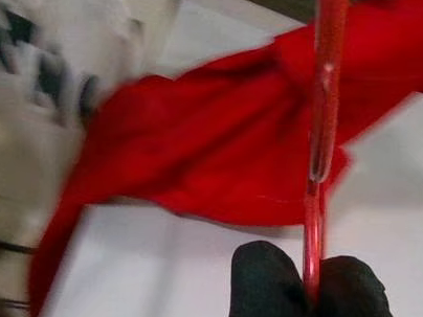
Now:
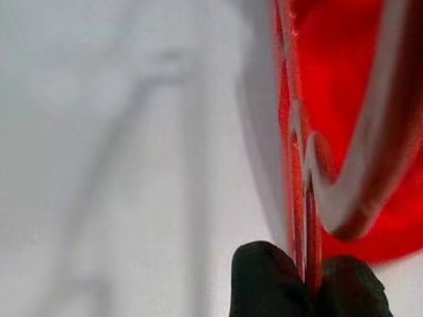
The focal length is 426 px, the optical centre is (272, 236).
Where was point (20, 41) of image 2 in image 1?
[127, 304]
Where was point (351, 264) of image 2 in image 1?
on the gripper
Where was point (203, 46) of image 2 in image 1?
hidden
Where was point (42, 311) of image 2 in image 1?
out of view
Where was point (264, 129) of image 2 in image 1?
out of view
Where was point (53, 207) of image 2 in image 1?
out of view
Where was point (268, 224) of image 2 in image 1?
out of view
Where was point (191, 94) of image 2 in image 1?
out of view
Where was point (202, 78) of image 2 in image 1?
out of view
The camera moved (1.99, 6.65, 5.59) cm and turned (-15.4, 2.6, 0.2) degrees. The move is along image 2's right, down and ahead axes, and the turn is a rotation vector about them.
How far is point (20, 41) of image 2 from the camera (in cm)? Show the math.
Same point in image 1: (127, 304)
Lens distortion: small
Without the rotation = (127, 304) rotated by (15.4, -2.6, -0.2) degrees = (106, 189)
Parallax in y = 189 - 41 = 148 px
Pixels from centre = 189 - 236 = -47 px
Depth = (focal length * move down - pixels from centre * move ahead) / parallax = (426 * 6.65 - (-47) * 5.59) / 148 = (2832.9 - (-262.73)) / 148 = 3095.63 / 148 = 20.9 cm
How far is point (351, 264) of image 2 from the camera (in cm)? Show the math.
Same point in image 1: it moves with the camera, so can't triangulate
Estimated depth: about 8.5 cm
